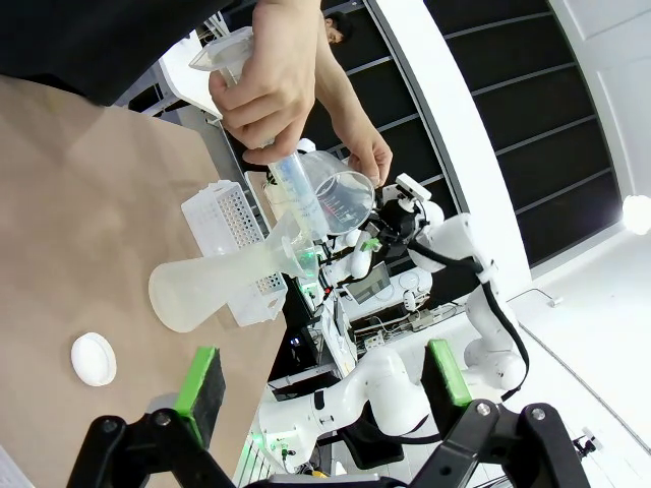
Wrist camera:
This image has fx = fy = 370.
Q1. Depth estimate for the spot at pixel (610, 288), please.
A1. ~10.0ft

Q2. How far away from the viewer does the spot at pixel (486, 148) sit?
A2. ~12.0ft

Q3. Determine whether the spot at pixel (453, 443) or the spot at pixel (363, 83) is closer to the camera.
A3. the spot at pixel (453, 443)

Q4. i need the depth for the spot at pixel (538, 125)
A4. ~11.8ft

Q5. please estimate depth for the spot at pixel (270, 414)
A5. ~2.8ft

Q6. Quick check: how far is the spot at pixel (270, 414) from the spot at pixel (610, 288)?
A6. ~12.6ft

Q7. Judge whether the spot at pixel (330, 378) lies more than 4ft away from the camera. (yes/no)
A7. yes

